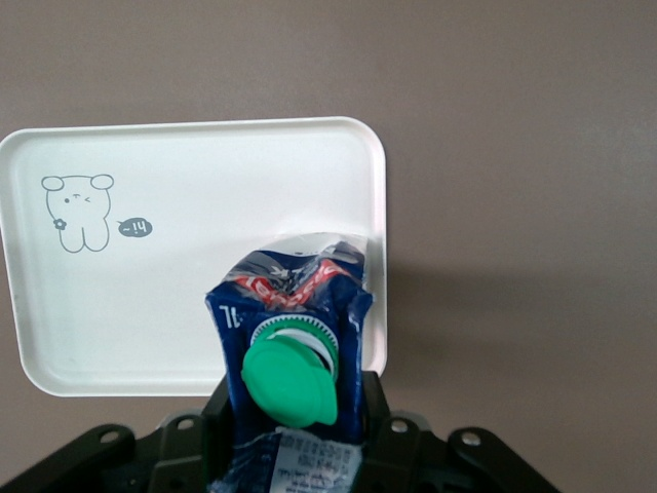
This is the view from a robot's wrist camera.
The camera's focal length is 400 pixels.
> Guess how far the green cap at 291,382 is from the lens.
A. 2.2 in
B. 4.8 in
B.
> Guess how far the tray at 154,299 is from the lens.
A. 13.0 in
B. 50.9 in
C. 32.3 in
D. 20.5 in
A.
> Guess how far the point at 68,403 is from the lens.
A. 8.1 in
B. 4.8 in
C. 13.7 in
C.
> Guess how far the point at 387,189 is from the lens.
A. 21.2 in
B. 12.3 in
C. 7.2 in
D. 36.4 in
B.
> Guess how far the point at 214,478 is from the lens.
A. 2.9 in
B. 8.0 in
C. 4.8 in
C.
